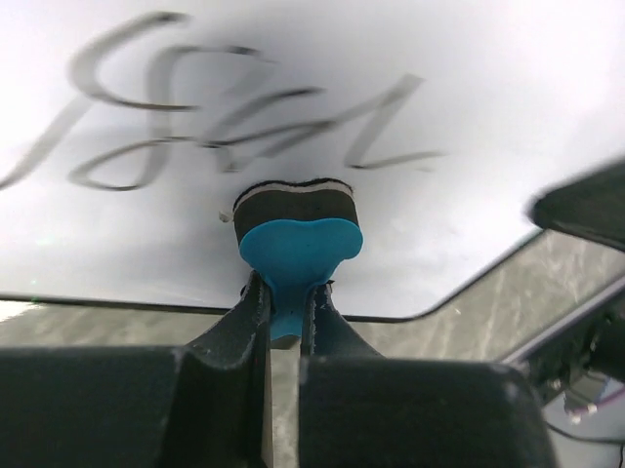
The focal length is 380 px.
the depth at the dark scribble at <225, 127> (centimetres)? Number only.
10.2
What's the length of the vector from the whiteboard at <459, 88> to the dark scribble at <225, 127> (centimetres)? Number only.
6.3
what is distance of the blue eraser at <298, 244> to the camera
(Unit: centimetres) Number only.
11.8
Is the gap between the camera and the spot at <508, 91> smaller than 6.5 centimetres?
No
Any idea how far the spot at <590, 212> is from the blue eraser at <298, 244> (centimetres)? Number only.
11.1
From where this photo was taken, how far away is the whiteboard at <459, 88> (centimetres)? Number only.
9.9
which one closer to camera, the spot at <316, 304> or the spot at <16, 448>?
spot at <16, 448>
